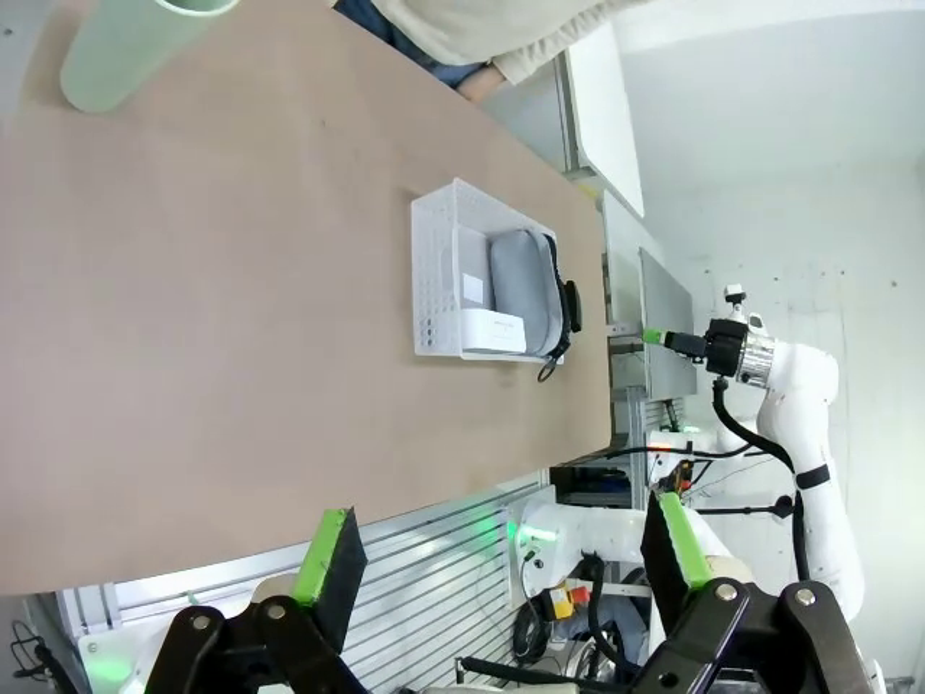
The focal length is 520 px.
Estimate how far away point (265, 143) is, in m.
0.46
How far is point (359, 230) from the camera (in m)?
0.56
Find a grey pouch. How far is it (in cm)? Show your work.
Location: (531, 292)
Edges: (505, 232), (561, 355)
Apparent span = √((561 − 505)² + (355 − 232)²) = 135 px
Actual span ≈ 20.0 cm
Depth = focal length × actual span / apparent span = 520 × 20.0 / 135 = 77.0 cm
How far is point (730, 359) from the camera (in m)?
0.75
